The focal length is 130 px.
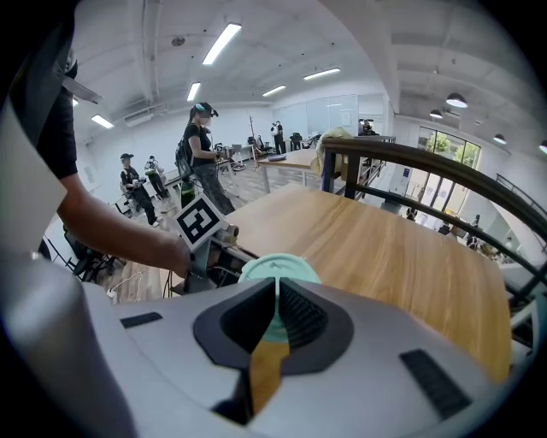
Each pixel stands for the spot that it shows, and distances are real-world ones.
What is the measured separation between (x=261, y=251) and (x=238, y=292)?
0.308 m

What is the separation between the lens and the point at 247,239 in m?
0.435

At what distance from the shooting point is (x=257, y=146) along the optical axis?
17.809 ft

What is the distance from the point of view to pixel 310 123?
13.722 ft

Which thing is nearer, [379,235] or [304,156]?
[379,235]

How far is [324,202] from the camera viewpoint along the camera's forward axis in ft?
1.839

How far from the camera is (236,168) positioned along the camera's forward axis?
4.862m

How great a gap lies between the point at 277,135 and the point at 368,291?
5.004m

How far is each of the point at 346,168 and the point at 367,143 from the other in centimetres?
23.7

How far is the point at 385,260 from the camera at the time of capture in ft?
0.929

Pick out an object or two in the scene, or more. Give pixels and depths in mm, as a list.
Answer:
- drink container [279, 268]: 122 mm

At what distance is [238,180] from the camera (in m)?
3.906

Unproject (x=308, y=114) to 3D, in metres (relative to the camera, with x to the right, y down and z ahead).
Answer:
(1.171, -3.829, 4.053)

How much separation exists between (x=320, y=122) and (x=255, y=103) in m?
3.162

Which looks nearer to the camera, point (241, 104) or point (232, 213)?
point (232, 213)

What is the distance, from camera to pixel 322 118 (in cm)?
381.9

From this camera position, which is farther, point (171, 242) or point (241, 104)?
point (241, 104)

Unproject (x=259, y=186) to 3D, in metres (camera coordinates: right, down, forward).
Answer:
(-0.464, -0.737, 3.202)
